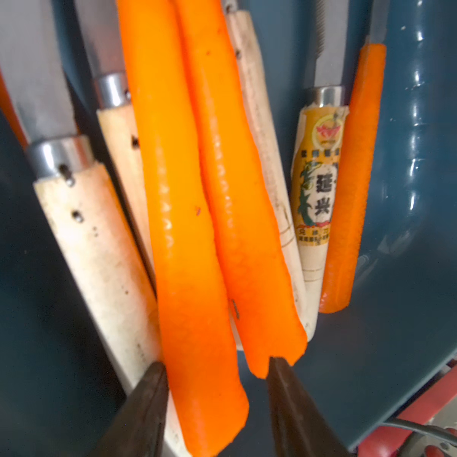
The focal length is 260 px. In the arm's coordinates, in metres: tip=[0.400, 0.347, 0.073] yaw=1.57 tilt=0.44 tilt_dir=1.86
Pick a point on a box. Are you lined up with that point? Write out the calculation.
Box: pixel (446, 197)
Where the gripper would land: (219, 373)
Error right in the picture ~ 0.173 m
Error up in the picture ~ 0.041 m
Picture right, in the arm's axes = (cos(yaw), sin(yaw)) = (cos(1.57), sin(1.57)) = (0.001, 1.000)
Picture up, in the arm's axes = (-sin(yaw), cos(yaw)) = (-1.000, 0.001)
Move = error right * picture right + error up * picture up = 0.173 * (0.001, 1.000) + 0.041 * (-1.000, 0.001) = (-0.041, 0.173) m
Goal = tip + move = (0.400, 0.347) + (-0.041, 0.173) = (0.359, 0.520) m
Distance to move = sqrt((-0.041)**2 + 0.173**2) = 0.178 m
Lined up (within 0.02 m)? 0.178 >= 0.02, so no
